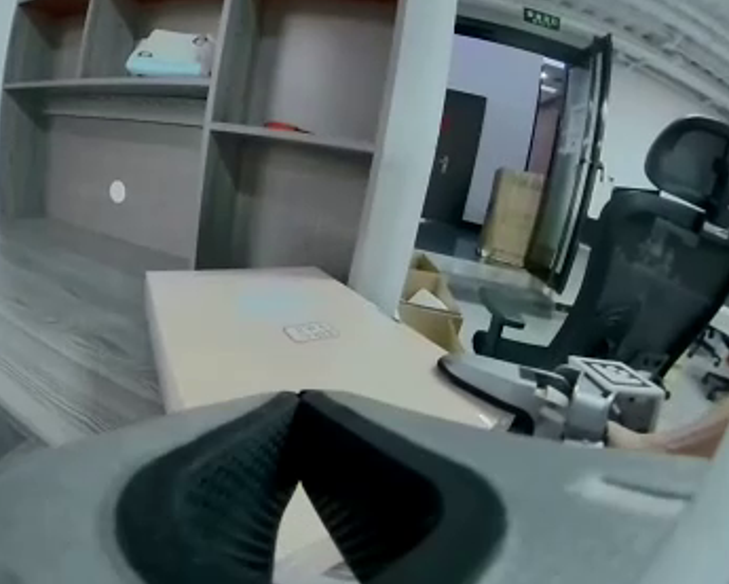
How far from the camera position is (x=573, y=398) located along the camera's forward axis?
8.81 inches

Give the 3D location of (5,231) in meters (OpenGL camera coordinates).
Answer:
(-0.781, 0.100, -0.430)

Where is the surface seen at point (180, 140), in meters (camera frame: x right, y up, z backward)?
(-0.356, 0.293, -0.513)

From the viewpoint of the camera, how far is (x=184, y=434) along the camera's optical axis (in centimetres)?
7.5

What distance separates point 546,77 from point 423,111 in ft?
12.17

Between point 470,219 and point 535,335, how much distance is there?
6.671ft

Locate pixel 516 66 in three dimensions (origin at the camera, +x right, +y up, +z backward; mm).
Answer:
(1895, 2520, -3103)

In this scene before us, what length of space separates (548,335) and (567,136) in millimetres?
1902

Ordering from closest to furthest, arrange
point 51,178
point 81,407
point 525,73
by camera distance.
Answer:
1. point 81,407
2. point 51,178
3. point 525,73

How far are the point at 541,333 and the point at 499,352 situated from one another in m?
1.88

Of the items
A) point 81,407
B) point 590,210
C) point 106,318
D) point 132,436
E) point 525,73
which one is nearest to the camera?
point 132,436

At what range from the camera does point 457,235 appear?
4272 mm

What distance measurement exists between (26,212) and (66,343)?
0.63 metres

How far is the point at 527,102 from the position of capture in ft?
10.71

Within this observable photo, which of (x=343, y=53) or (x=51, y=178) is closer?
(x=343, y=53)

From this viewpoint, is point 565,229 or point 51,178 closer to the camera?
point 51,178

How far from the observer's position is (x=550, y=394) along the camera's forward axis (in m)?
0.24

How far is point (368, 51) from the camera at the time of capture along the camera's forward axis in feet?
1.49

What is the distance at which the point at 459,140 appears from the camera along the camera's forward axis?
393.9 centimetres

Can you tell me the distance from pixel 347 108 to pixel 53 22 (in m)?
0.80

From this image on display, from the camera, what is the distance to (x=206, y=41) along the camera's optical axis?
370mm

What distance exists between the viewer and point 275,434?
97mm
